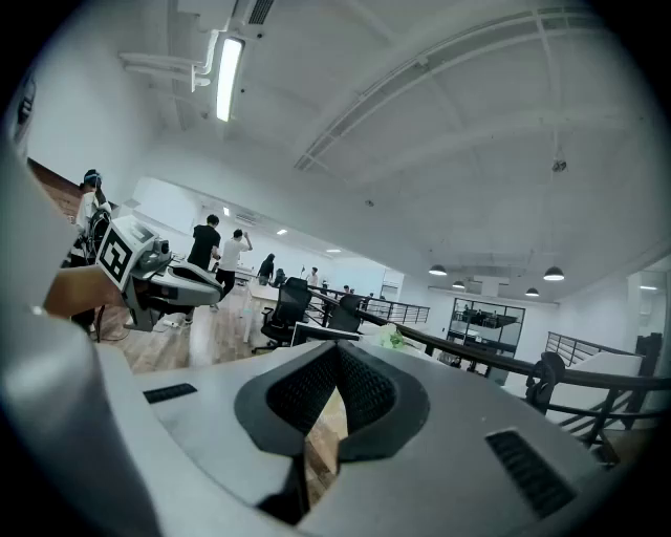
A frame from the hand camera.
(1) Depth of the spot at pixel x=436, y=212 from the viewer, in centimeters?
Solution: About 359.5 cm.
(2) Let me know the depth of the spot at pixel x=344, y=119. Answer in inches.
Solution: It's 73.3 in away.
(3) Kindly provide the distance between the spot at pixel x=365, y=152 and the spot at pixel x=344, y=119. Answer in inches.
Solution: They're about 32.9 in apart.
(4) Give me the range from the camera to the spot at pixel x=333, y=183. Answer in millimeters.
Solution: Its depth is about 3718 mm.
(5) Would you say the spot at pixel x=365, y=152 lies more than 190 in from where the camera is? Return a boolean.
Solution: False
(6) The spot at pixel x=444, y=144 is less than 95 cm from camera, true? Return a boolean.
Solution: False
